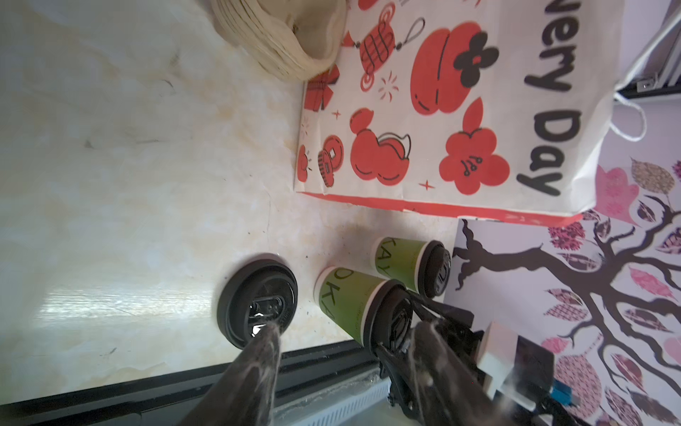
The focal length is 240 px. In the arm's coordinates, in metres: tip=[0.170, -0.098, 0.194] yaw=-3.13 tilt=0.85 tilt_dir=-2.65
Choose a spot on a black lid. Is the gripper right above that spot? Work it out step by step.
Black lid: pixel (259, 298)
Where the gripper would land: (198, 244)
Gap right in the picture ≈ 0.045 m
Gap up in the picture ≈ -0.059 m
Picture right, in the arm's axes = (cos(yaw), sin(yaw)) = (cos(-3.13), sin(-3.13)) = (-1.000, -0.012)
Picture up, in the arm's axes = (-sin(yaw), cos(yaw)) = (0.012, -1.000)
Move = gap right × picture right + gap up × picture up = 0.045 × (-1.000, -0.012) + (-0.059) × (0.012, -1.000) = (-0.046, 0.058) m
Goal = tip + move = (0.170, -0.098) + (-0.046, 0.058) = (0.124, -0.040) m
Length of the move = √((-0.046)² + 0.058²) = 0.074 m
Lined up (within 0.02 m)? 0.074 ≥ 0.02, so no
